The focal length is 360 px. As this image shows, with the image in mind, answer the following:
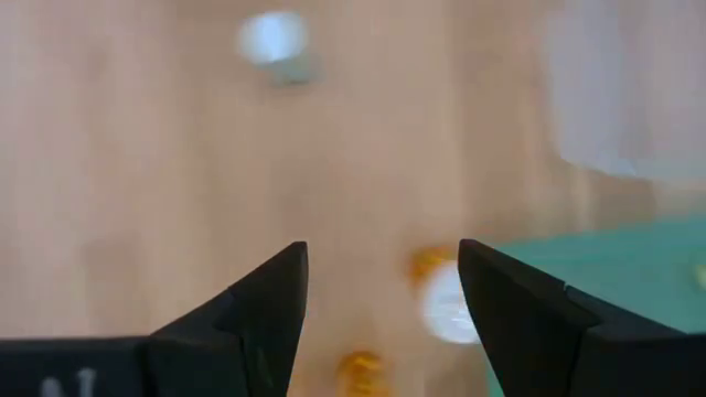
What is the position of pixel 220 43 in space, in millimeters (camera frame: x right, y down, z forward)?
(-94, -110, 249)

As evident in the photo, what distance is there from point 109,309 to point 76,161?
110 millimetres

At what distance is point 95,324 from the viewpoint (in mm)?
261

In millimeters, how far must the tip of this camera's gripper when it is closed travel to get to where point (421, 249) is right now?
161

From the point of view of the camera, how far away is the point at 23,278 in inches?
10.13

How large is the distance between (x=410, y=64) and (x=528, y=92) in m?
0.089

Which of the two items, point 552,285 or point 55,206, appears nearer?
point 552,285

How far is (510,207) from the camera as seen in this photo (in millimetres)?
264

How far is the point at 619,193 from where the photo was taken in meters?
0.266

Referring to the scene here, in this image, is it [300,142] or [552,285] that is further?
[300,142]

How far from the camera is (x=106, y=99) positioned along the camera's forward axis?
0.249 m

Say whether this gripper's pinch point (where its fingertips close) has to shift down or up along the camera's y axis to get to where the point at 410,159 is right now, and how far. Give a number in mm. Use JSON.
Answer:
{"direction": "up", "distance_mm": 48}

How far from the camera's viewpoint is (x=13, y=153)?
0.250 metres

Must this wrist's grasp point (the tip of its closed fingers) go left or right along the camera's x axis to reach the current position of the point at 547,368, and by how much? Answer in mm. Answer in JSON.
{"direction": "right", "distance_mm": 26}

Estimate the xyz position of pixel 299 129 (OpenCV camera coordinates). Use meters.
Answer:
(-0.039, -0.050, 0.255)

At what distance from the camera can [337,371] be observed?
0.269 meters

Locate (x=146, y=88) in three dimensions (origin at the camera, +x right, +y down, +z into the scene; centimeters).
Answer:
(-14.7, -7.8, 24.9)

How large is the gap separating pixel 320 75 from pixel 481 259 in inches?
7.89

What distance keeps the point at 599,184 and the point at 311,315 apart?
0.237m

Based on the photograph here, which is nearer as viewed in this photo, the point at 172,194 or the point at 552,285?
the point at 552,285

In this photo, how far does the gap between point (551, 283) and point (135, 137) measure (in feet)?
0.894

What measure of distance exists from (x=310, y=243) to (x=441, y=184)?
105 mm

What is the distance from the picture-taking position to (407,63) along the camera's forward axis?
10.00 inches

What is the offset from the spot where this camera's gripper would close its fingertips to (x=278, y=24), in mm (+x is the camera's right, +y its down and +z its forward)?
(-51, -112, 80)

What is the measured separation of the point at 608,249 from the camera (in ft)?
0.883
